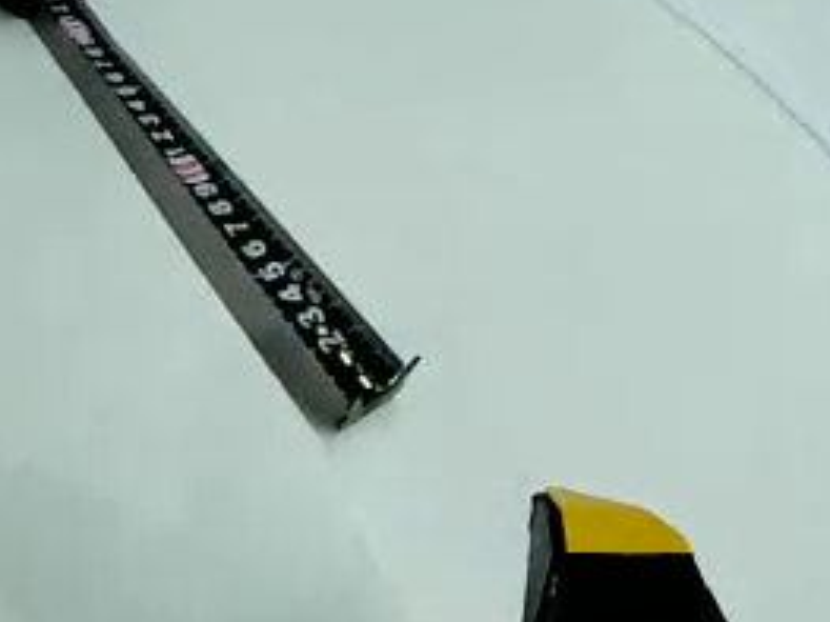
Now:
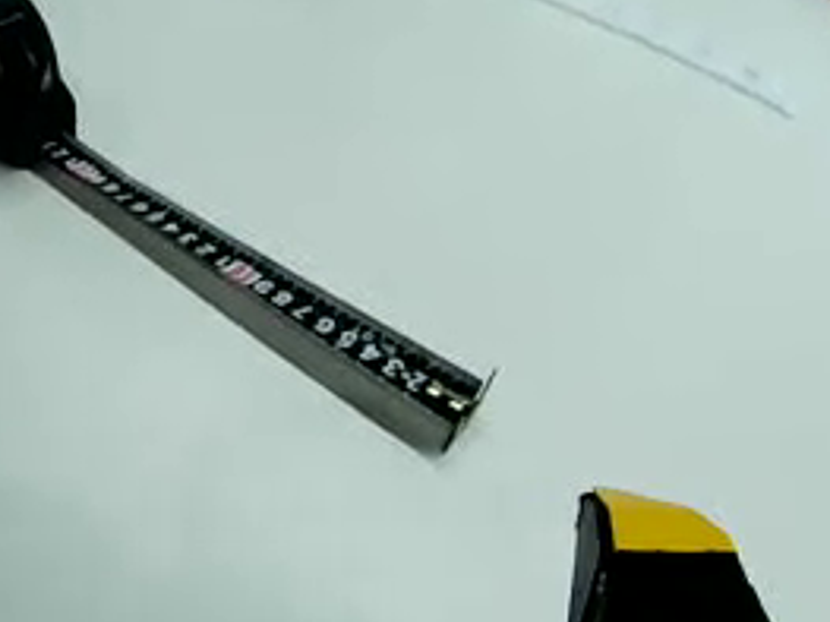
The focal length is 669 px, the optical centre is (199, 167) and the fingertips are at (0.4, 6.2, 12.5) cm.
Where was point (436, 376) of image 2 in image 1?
[354, 342]
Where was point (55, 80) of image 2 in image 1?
out of view
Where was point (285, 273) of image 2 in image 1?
[234, 180]
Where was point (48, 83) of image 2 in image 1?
out of view
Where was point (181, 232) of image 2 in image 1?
[145, 111]
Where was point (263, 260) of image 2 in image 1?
[216, 161]
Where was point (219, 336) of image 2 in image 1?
[147, 232]
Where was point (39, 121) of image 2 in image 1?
out of view
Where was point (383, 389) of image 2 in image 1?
[290, 340]
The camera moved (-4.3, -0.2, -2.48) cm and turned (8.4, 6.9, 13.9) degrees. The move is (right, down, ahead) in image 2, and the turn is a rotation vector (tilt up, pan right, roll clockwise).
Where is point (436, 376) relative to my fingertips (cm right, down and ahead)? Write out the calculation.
Same point in image 1: (354, 342)
Lens distortion: too large to triangulate
Estimated depth ≈ 21.2 cm
Right of the camera ≈ 8.2 cm
Down from the camera ≈ 7.2 cm
From the fingertips = (right, down, depth) − fingertips = (8.2, 7.2, 21.2) − (0.4, 6.2, 12.5) = (7.8, 1.0, 8.7) cm
If I closed now, would that point be between the fingertips? no
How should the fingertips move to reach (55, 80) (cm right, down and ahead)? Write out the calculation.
Same point in image 1: out of view, so can't triangulate
Estimated depth ≈ 31.8 cm
Right of the camera ≈ -7.0 cm
Down from the camera ≈ -4.2 cm
From the fingertips = (right, down, depth) − fingertips = (-7.0, -4.2, 31.8) − (0.4, 6.2, 12.5) = (-7.4, -10.4, 19.3) cm
If I closed now, would that point be between the fingertips? no
